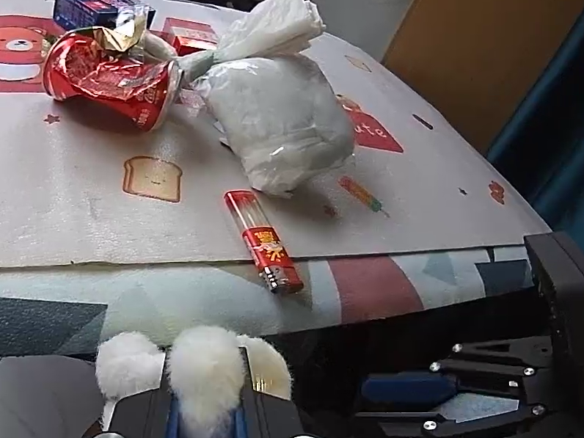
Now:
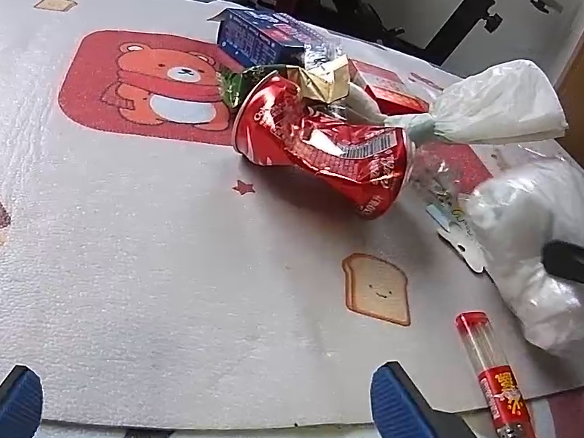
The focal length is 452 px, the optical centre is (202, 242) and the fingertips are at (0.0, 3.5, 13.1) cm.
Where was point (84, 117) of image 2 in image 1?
out of view
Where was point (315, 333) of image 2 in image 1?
[91, 206]
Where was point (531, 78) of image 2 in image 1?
[286, 0]
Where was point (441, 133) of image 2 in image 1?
[217, 59]
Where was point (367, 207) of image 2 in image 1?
[140, 119]
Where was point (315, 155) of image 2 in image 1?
[94, 85]
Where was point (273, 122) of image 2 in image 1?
[65, 66]
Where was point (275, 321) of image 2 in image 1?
[62, 200]
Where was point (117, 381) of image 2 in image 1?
out of view
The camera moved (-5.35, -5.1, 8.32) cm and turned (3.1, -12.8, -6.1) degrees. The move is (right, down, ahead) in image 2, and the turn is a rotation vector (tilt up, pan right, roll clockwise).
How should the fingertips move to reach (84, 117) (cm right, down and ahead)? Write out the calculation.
In image 1: out of view, so can't triangulate
Estimated depth: about 27.1 cm
Right of the camera: about -7.4 cm
Down from the camera: about -7.9 cm
Offset = (right, down, depth) - fingertips = (-7.4, -7.9, 27.1) - (0.0, 3.5, 13.1) = (-7.4, -11.4, 14.0) cm
Between the fingers? no
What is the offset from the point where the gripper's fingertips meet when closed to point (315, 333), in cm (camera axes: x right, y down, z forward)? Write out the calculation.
In image 1: (91, 206)
Lens distortion: small
Without the rotation = (91, 206) rotated by (-3.1, 12.8, 6.1) degrees = (197, 225)
Shift in x = 197 - 315 = -118 px
Pixels from centre = 197 - 202 = -5 px
Depth = (focal length * move right - pixels from centre * move ahead) / shift = (452 * (-5.35) - (-5) * 8.32) / (-118) = (-2418.2 - (-41.6)) / (-118) = -2376.6 / (-118) = 20.1 cm
Right of the camera: about 5.2 cm
Down from the camera: about 4.2 cm
Offset = (right, down, depth) - fingertips = (5.2, 4.2, 20.1) - (0.0, 3.5, 13.1) = (5.2, 0.7, 7.0) cm
Between the fingers? no
